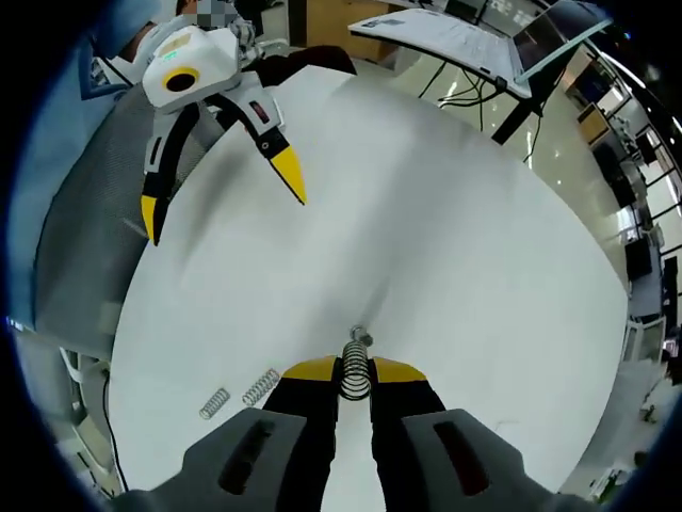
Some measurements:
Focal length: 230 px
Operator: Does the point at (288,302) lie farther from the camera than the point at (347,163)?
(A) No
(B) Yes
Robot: (A) No
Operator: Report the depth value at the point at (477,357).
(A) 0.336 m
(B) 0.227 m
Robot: (B) 0.227 m
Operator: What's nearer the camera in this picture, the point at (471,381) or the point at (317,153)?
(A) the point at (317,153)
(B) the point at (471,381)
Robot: (B) the point at (471,381)
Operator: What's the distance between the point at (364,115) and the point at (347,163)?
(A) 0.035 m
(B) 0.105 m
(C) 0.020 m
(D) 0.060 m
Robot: (B) 0.105 m
